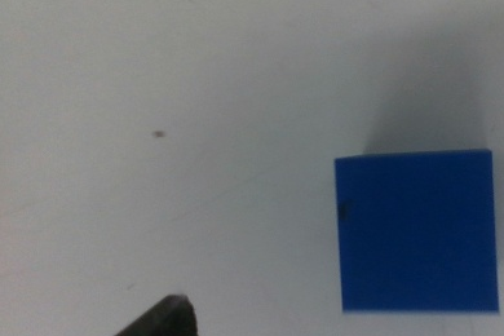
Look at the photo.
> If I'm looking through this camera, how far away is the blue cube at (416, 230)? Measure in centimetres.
roughly 18.1 centimetres
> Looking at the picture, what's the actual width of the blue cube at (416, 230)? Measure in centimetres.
roughly 4.8 centimetres
